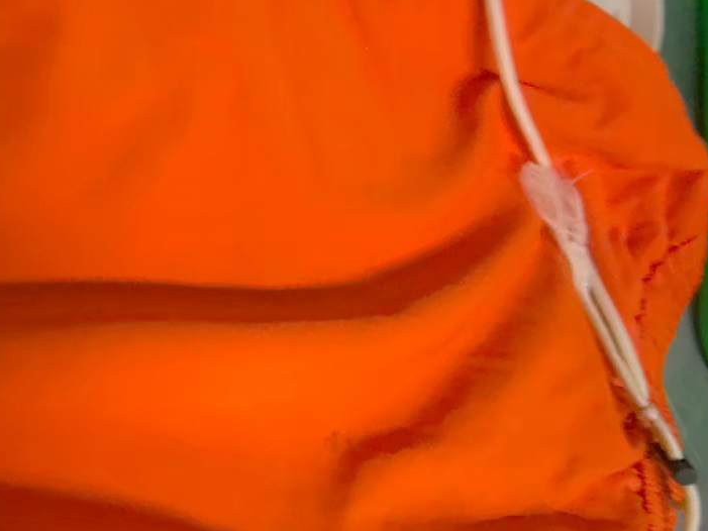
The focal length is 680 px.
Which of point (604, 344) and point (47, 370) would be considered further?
point (604, 344)

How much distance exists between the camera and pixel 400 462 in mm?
246

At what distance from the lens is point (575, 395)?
0.331 m

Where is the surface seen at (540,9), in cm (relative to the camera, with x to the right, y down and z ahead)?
(7.1, -10.1, 33.4)

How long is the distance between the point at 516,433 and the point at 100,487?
18.6 cm

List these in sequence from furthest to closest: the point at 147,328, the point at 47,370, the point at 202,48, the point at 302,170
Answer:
the point at 302,170, the point at 202,48, the point at 147,328, the point at 47,370

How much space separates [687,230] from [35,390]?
332mm

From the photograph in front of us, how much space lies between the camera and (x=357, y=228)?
25.9 cm

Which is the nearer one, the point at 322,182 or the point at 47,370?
the point at 47,370

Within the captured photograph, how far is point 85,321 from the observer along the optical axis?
164mm

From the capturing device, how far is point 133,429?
170mm

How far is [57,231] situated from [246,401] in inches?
2.86

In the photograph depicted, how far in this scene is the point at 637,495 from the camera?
35.6cm

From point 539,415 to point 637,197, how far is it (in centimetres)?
12.5

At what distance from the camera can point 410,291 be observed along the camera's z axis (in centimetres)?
26.8

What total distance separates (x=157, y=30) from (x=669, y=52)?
0.423 metres

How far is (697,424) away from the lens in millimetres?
478

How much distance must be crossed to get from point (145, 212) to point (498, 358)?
166 mm

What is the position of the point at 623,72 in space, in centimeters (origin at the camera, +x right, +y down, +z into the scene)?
(11.2, -8.0, 36.7)

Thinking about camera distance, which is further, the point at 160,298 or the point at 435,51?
the point at 435,51

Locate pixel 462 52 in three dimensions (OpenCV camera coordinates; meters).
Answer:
(0.040, -0.084, 0.324)

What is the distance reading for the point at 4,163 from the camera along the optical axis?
0.515ft

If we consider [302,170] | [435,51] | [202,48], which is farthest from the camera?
[435,51]
